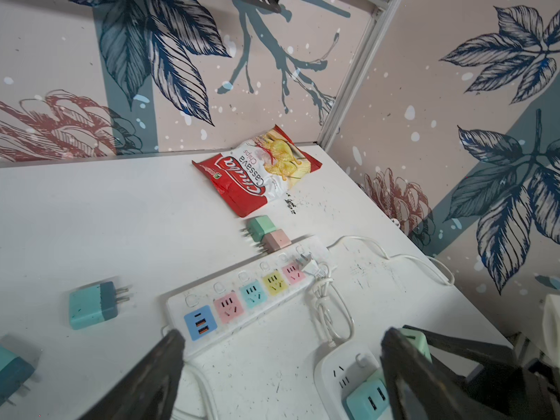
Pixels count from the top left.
Relative to the camera, the surface at (505, 338) sits at a depth of 56.6 centimetres.
In camera coordinates, the surface at (539, 283) has a depth of 49.7 centimetres.
The surface at (306, 128) has a depth from the camera of 82.3 centimetres.
Of the pair the surface at (399, 29) and the surface at (67, 86), the one farther out is the surface at (399, 29).
Of the surface at (6, 314) and the surface at (252, 60), the one in front from the camera's view is the surface at (6, 314).
